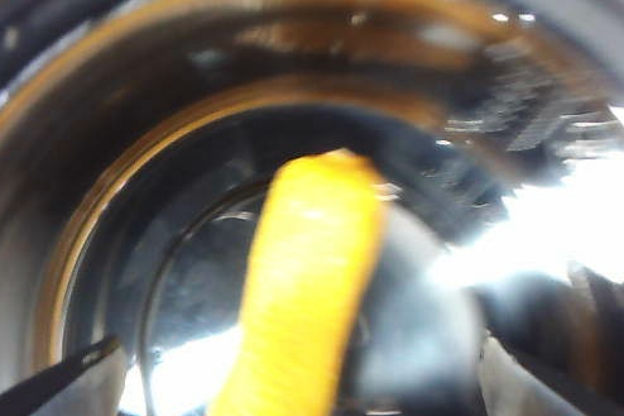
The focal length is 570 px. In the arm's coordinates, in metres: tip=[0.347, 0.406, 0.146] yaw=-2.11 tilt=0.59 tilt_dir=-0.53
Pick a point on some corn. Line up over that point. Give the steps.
Corn: at (291, 357)
Where the gripper would land: (302, 352)
Gap right in the image ≈ -0.003 m
Gap up in the image ≈ -0.001 m
Image right, in the arm's axes = (cos(yaw), sin(yaw)) = (cos(-2.11), sin(-2.11)) = (-0.513, -0.858)
Image up, in the arm's axes = (-sin(yaw), cos(yaw)) = (0.858, -0.513)
Move = gap right * image right + gap up * image up = -0.003 * (-0.513, -0.858) + (-0.001) * (0.858, -0.513) = (0.001, 0.003) m
Goal = tip + move = (0.347, 0.406) + (0.001, 0.003) = (0.348, 0.409) m
Distance to move = sqrt(0.001^2 + 0.003^2) = 0.003 m
Lined up to begin with (within 0.02 m)? 0.003 < 0.02, so yes
